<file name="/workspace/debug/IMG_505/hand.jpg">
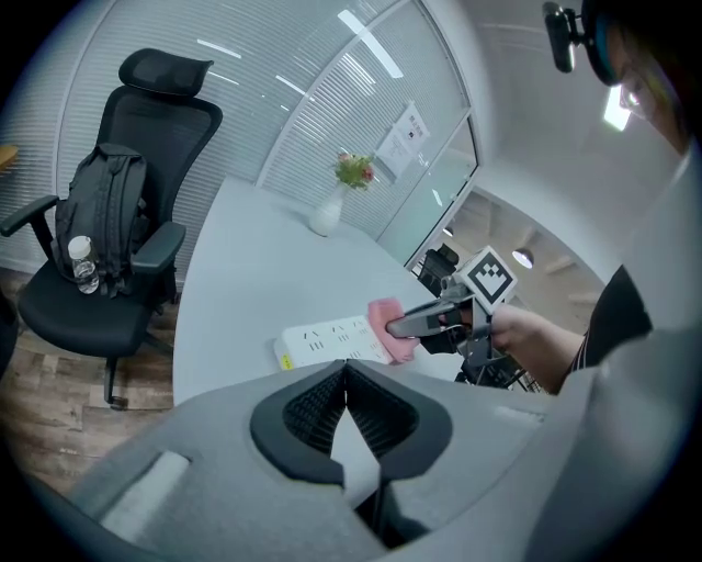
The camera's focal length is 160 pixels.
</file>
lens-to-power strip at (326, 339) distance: 7.2 inches
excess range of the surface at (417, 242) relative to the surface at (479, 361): 73.5 inches
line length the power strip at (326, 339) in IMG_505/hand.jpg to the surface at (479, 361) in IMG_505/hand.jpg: 8.5 inches
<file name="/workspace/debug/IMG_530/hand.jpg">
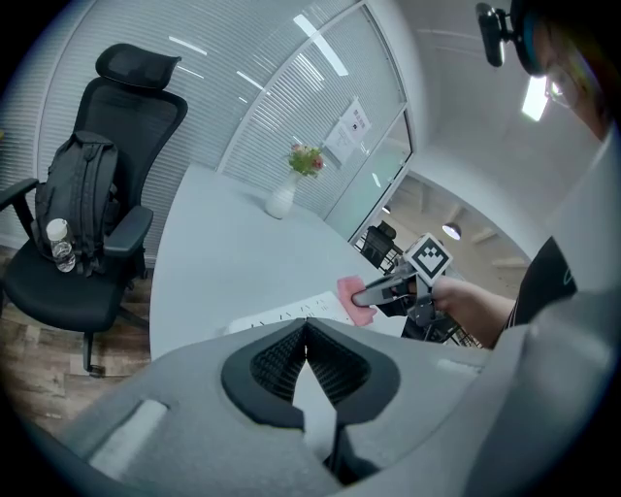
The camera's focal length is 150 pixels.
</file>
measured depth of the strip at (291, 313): 7.6 inches
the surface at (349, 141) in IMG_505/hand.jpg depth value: 31.8 inches
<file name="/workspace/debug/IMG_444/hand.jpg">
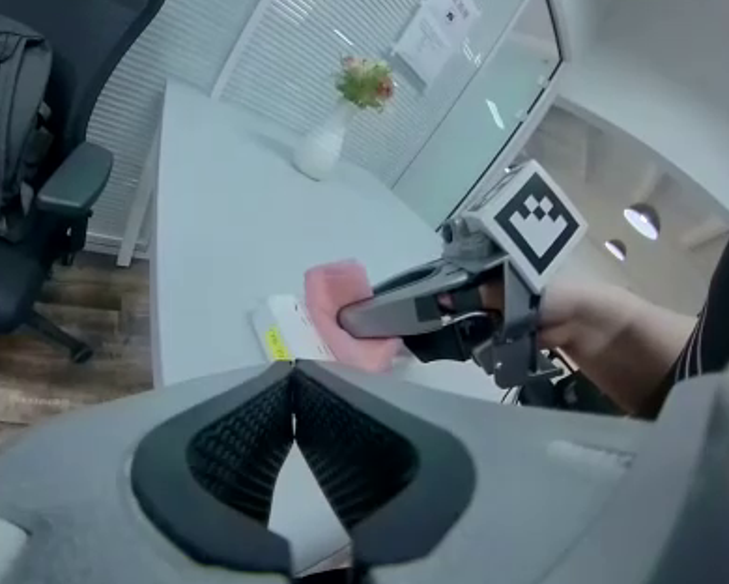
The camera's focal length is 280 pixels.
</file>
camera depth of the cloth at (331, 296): 9.2 inches
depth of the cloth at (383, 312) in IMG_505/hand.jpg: 9.9 inches
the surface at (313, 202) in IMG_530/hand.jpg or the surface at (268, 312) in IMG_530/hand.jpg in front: the surface at (268, 312) in IMG_530/hand.jpg
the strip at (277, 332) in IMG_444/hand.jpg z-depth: 8.1 inches
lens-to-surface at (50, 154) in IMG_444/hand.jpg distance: 13.6 inches
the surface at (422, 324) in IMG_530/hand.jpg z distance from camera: 8.3 inches
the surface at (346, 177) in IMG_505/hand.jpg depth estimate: 19.5 inches
